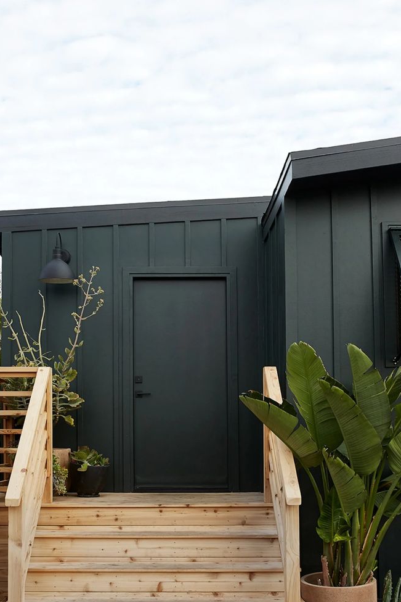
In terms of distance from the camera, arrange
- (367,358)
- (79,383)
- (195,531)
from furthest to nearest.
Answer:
(79,383) → (195,531) → (367,358)

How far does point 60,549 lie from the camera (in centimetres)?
479

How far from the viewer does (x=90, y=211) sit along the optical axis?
6754 millimetres

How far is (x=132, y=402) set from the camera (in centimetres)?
665

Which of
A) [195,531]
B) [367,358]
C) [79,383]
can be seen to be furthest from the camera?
[79,383]

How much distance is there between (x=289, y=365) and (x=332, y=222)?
54.5 inches

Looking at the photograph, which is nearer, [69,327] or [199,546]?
[199,546]

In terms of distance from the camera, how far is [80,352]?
667 centimetres

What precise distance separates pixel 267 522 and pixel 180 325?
2.24 metres

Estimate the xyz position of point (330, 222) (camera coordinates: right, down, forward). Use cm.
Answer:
(91, -55, 528)

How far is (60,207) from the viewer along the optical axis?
6.75 meters

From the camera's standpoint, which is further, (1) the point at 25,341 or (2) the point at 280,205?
(1) the point at 25,341

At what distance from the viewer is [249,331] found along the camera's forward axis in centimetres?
671

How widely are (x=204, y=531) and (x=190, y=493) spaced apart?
1172 mm

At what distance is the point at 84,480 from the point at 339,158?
3024mm

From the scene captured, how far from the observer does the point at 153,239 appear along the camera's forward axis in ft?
22.1

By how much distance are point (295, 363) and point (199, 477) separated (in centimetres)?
270

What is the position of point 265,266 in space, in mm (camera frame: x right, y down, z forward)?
(564, -304, 6571)

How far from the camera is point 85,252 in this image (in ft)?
22.2

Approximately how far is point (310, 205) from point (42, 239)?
269cm

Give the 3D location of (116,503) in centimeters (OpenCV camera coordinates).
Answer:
(-58, 140, 526)

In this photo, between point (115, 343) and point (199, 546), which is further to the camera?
point (115, 343)

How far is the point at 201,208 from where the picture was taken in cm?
672
